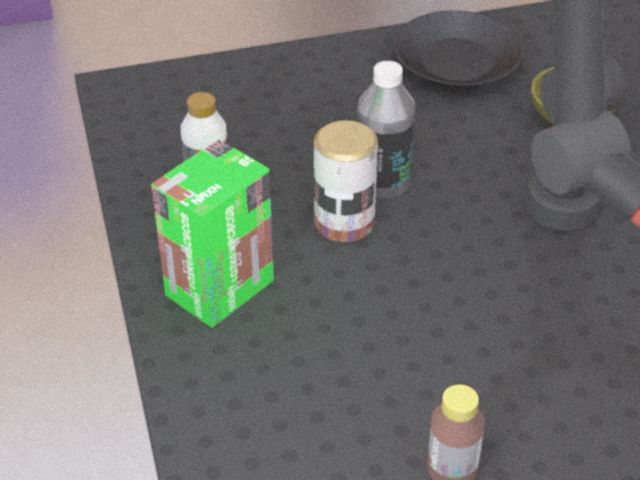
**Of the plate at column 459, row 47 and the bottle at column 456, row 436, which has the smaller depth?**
The bottle.

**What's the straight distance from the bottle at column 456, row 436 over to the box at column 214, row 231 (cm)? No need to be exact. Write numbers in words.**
Thirty centimetres.

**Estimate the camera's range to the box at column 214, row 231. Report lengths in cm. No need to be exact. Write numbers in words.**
One hundred sixteen centimetres.

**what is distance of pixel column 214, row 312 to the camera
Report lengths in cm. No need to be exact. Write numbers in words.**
One hundred twenty-three centimetres.

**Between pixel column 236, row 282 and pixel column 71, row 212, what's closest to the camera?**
Pixel column 236, row 282.

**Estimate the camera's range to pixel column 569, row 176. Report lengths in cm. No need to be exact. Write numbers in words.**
One hundred six centimetres.

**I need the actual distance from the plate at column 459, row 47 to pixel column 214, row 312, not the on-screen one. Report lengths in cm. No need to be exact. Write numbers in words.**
Fifty-six centimetres.

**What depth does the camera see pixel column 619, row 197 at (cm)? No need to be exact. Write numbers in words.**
One hundred seven centimetres.

